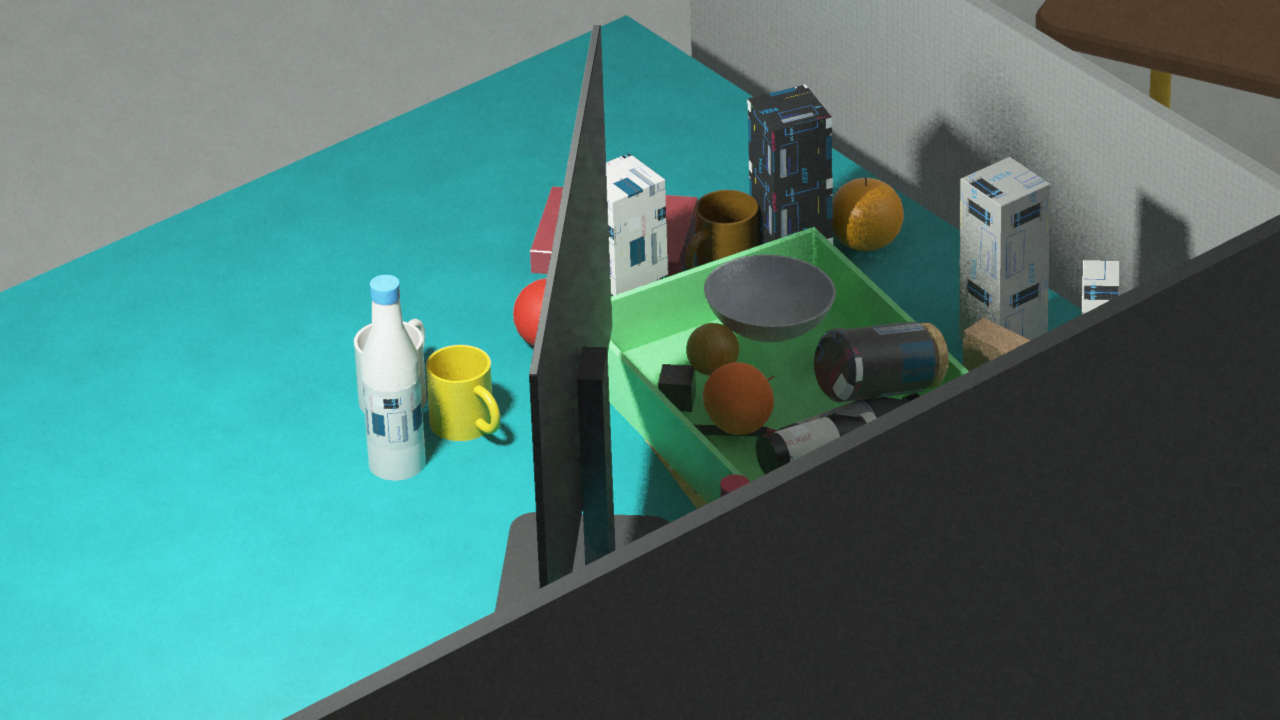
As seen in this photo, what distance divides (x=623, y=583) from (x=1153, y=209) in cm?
131.6

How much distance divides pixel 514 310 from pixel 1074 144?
654 millimetres

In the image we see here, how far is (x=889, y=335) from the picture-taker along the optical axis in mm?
5436

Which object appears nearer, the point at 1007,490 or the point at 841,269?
the point at 1007,490

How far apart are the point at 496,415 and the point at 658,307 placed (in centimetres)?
25.9

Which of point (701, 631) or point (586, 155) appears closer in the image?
point (701, 631)

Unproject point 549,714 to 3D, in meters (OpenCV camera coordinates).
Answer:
(-0.079, 0.311, 4.586)

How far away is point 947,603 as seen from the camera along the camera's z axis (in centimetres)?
488.0

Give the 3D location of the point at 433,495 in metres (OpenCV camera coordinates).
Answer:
(-0.215, 0.141, 5.454)

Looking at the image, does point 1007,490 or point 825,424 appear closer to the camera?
point 1007,490

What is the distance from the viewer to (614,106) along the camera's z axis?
6050 millimetres

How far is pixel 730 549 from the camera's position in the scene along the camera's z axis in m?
4.642

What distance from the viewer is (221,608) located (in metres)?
5.310

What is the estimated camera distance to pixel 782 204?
5690 millimetres

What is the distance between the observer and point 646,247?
5620mm

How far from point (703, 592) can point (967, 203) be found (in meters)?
1.011

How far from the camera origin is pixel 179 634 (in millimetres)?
5278
